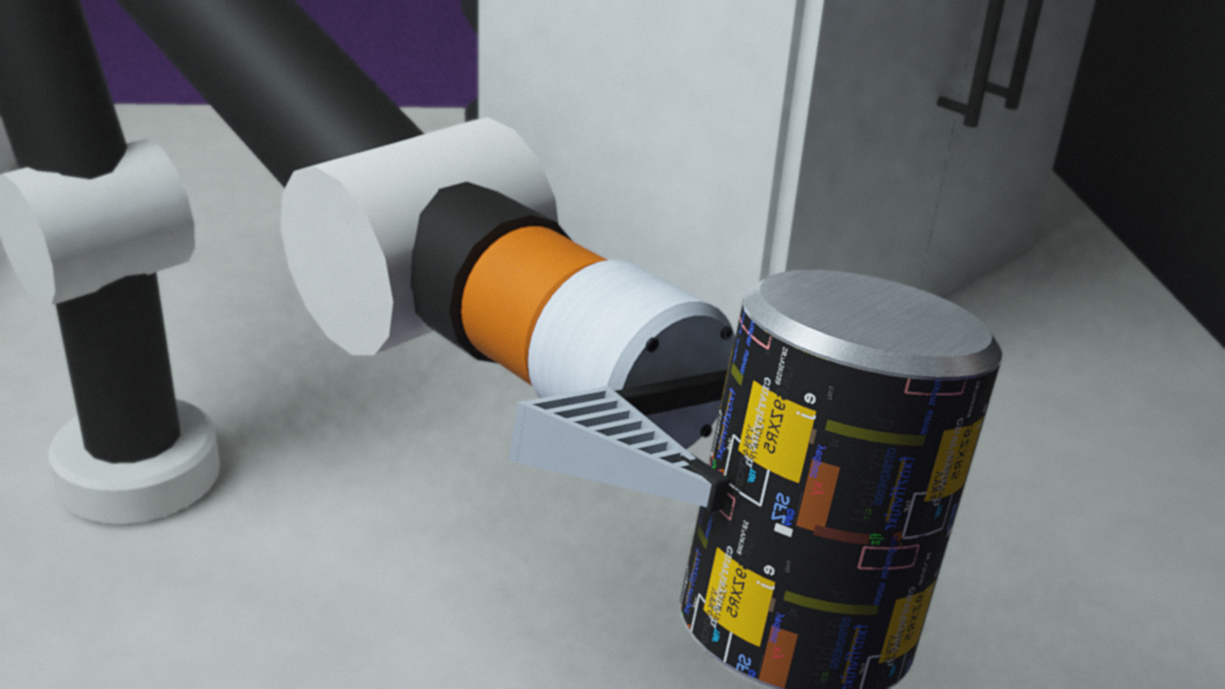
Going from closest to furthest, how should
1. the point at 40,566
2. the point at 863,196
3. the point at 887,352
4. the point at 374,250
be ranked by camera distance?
1. the point at 887,352
2. the point at 374,250
3. the point at 40,566
4. the point at 863,196

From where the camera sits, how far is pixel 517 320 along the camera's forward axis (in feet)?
1.48

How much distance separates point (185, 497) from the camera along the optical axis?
834 mm

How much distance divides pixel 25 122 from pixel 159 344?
6.16 inches

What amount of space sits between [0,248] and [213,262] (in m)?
0.19

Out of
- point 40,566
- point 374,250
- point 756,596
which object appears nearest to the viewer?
point 756,596

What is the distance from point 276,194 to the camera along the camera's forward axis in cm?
124.8

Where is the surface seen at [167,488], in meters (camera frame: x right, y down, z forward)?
(-0.285, 0.092, 0.820)

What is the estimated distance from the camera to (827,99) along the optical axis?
2.872 ft

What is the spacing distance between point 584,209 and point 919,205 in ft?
0.89

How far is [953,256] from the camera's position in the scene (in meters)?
1.12

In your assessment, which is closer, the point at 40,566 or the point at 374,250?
the point at 374,250

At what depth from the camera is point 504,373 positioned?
1001 mm

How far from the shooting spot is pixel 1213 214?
119.8 centimetres

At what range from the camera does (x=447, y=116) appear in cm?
144.3

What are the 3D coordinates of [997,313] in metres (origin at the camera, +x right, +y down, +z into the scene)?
(0.339, -0.027, 1.126)

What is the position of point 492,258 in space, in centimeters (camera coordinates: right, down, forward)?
(-4.4, -3.1, 46.8)

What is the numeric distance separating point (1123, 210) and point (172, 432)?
3.281 ft

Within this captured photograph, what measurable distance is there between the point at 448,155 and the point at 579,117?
1.676 ft

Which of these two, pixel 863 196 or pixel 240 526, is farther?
pixel 863 196

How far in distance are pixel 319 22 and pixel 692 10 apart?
3270mm

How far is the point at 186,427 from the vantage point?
2.821 ft

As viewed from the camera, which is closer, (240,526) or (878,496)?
(878,496)
